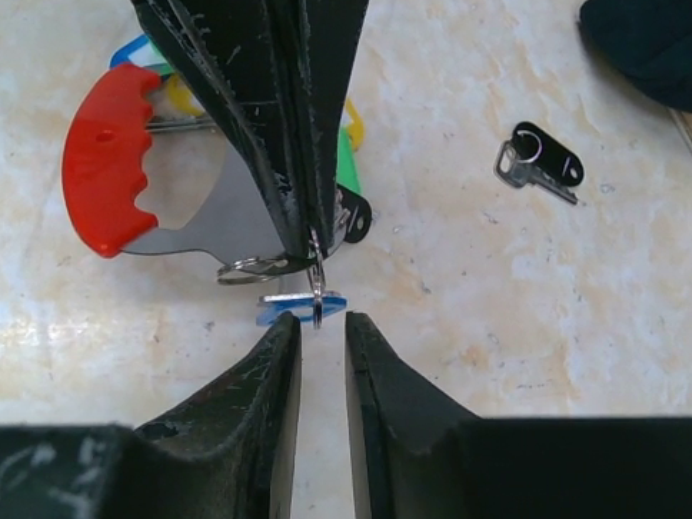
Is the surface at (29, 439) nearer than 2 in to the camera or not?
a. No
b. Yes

b

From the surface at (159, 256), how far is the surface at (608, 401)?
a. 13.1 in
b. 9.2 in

b

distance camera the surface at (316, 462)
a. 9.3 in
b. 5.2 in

a

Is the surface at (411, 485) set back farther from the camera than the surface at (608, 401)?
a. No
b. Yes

a

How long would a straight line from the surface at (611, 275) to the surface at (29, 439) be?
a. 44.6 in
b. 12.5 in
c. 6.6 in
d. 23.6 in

b

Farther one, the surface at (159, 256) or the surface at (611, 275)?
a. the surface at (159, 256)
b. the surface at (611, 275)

b

